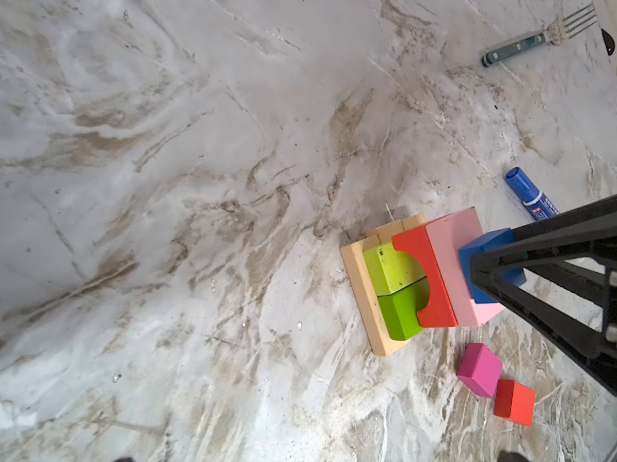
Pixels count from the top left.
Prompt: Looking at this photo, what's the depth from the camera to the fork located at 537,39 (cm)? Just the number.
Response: 41.0

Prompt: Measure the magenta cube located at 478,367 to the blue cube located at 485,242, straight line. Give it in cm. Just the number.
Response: 13.7

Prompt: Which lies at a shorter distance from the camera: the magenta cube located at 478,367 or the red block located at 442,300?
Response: red block

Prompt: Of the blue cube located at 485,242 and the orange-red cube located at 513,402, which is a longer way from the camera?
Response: orange-red cube

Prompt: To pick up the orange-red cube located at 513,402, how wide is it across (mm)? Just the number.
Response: 36

